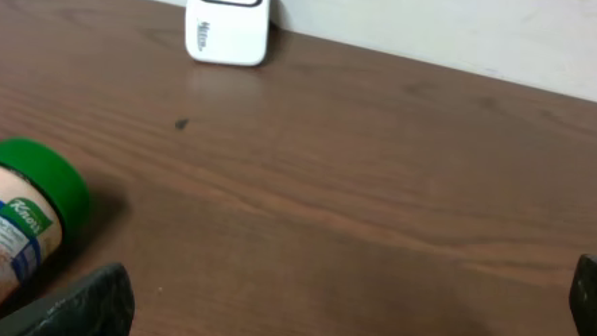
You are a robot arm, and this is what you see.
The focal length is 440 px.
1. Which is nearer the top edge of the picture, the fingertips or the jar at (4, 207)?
the jar at (4, 207)
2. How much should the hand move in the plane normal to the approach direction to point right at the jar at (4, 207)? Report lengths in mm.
left by 166 millimeters, then down by 47 millimeters
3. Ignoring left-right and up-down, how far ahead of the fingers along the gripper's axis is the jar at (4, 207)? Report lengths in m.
0.106 meters
